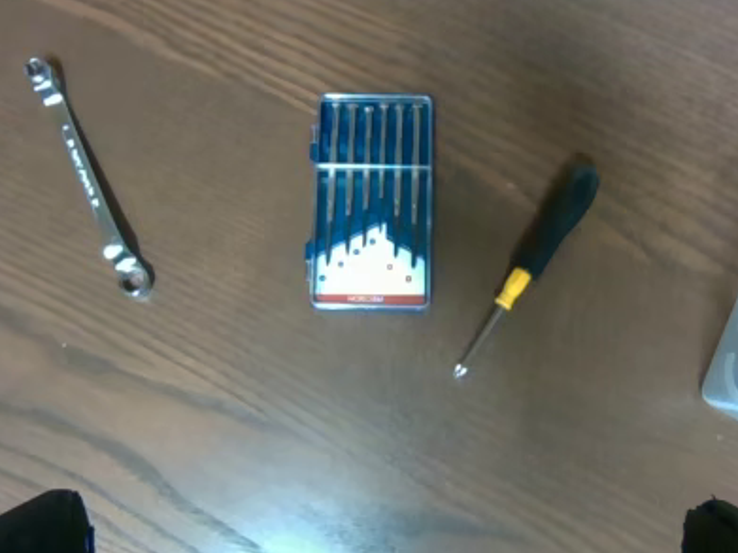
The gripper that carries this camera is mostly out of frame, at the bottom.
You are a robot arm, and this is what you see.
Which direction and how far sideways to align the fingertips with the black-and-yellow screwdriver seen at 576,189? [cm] right by 11.5 centimetres
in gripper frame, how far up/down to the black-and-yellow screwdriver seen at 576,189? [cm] down by 2.6 centimetres
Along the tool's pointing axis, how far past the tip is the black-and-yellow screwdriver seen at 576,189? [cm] 30.1 centimetres
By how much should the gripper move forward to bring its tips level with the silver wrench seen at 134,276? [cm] 27.1 centimetres
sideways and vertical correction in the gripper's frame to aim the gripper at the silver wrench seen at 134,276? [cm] left by 15.4 centimetres / down by 7.2 centimetres
